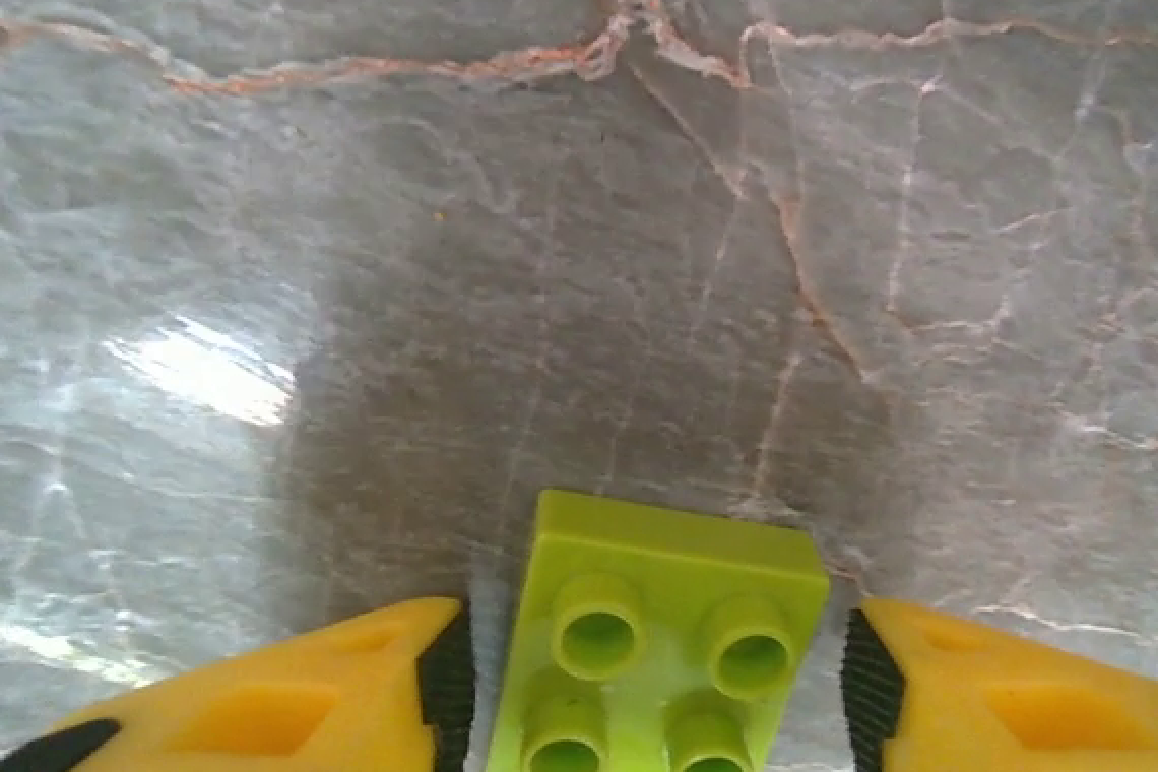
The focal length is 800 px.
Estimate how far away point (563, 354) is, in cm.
8.2
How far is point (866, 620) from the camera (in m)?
0.085
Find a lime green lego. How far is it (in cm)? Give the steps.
Location: (647, 720)
Edges: (508, 654), (781, 710)
Size in pixels = sqrt((781 - 508)^2 + (710 - 654)^2) = 279 px
Physical size ≈ 3.2 cm
Depth = focal length * physical size / size in pixels = 800 * 3.2 / 279 = 9.2 cm
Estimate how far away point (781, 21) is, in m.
0.073
